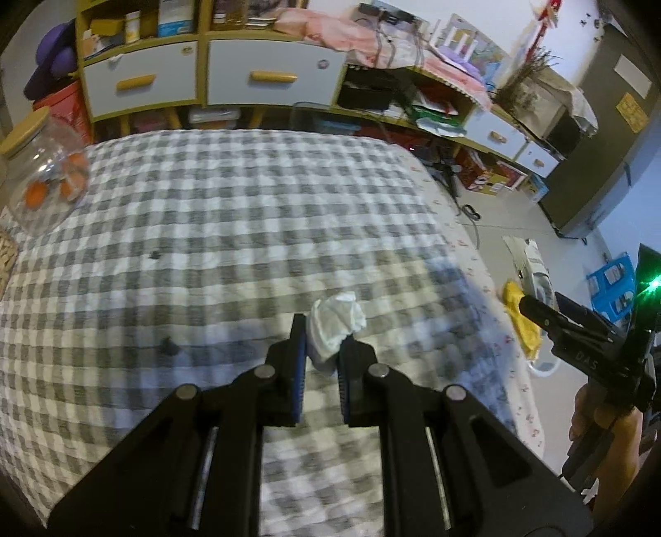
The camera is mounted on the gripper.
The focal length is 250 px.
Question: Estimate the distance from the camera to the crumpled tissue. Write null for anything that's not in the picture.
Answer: around 102 mm

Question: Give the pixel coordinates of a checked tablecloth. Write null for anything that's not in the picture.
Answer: x=231, y=231

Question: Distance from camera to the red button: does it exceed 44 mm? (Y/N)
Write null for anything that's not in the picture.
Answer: null

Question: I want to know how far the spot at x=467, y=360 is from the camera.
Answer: around 220 mm

